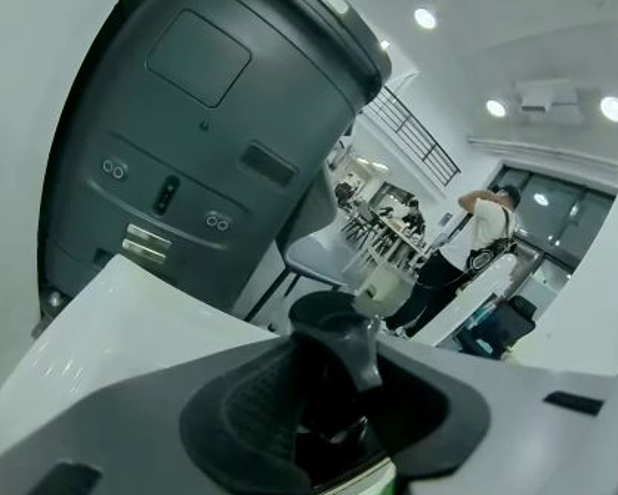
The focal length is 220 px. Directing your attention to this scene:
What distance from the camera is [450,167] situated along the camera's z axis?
5.365 metres

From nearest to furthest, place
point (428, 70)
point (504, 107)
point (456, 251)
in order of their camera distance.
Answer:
point (456, 251) < point (504, 107) < point (428, 70)

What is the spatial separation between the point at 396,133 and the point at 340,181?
194.8 cm

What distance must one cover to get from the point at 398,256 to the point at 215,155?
7.178 feet

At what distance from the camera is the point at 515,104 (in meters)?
3.004

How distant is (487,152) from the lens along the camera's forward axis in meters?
4.699

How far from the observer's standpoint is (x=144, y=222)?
40.4 cm

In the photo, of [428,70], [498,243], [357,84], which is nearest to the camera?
[357,84]

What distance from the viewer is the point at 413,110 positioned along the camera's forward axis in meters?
4.684

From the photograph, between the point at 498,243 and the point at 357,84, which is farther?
the point at 498,243

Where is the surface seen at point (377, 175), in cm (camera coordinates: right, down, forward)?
(187.1, -198.2, 568.3)

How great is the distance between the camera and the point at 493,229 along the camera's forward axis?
1.268 meters

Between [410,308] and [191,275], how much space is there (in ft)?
5.529

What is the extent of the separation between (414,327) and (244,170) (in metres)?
1.939

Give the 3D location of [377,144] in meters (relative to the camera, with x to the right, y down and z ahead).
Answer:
(1.750, -2.665, 5.172)

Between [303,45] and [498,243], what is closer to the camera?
[303,45]

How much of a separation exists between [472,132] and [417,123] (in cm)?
183.0

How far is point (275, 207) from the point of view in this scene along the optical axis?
19.80 inches

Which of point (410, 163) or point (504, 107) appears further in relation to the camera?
point (410, 163)

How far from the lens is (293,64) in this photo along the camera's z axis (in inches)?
12.82

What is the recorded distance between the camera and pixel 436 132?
16.157 feet

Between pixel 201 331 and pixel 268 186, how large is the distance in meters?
0.303

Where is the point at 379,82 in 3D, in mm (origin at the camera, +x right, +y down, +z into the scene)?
(138, -336, 367)
